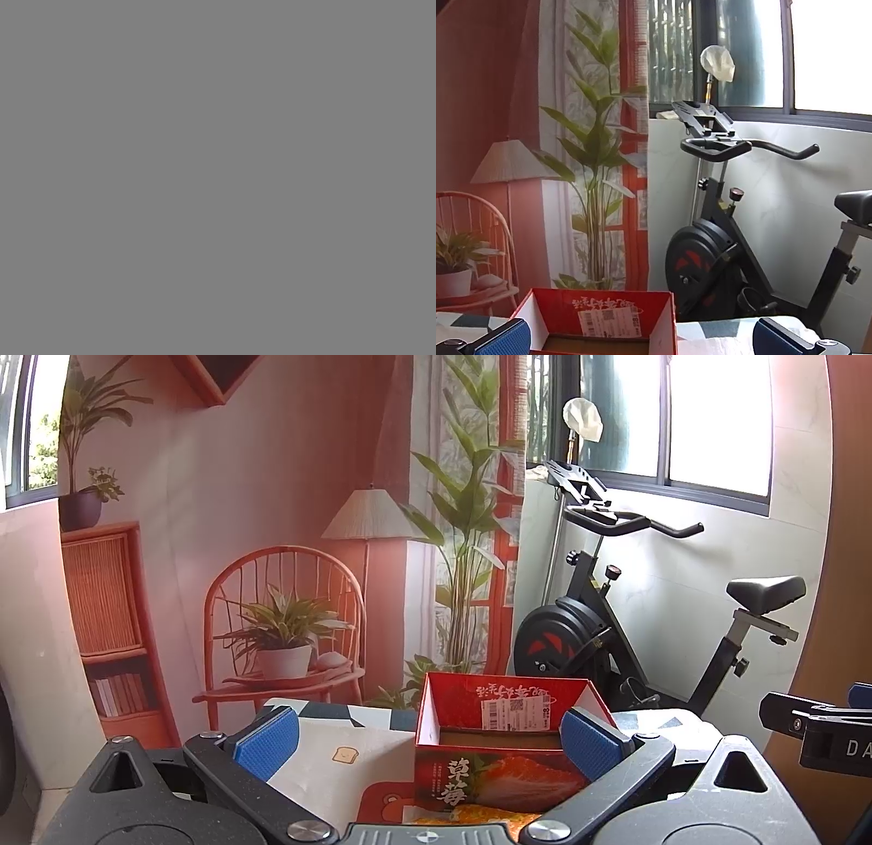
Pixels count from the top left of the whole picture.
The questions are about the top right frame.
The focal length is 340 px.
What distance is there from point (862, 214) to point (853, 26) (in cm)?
89.0

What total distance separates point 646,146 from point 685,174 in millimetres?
563

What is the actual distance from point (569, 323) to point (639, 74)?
853 millimetres

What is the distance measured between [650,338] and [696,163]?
3.899ft

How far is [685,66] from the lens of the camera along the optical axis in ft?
6.470

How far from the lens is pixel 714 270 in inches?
50.87

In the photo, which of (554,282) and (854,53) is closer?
(554,282)

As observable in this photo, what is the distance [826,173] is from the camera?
1.197m

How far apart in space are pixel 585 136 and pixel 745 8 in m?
1.247

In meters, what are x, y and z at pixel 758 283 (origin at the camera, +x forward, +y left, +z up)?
(1.157, -0.382, -0.370)

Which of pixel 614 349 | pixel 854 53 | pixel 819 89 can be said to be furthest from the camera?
pixel 819 89

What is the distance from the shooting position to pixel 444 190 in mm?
877

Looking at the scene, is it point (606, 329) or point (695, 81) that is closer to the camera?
point (606, 329)

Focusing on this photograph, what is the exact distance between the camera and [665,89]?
1.931 metres

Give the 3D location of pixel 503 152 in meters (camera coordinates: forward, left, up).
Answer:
(0.965, 0.448, 0.089)

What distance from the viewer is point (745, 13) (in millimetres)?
1699

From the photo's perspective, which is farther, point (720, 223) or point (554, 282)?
point (720, 223)

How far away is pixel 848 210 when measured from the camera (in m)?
0.843

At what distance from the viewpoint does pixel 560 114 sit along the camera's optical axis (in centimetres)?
104.8

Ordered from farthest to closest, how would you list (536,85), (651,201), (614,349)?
1. (651,201)
2. (536,85)
3. (614,349)

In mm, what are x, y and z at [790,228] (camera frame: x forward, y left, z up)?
(1349, -575, -197)

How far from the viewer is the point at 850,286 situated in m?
1.063

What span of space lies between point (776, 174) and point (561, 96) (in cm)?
92.3
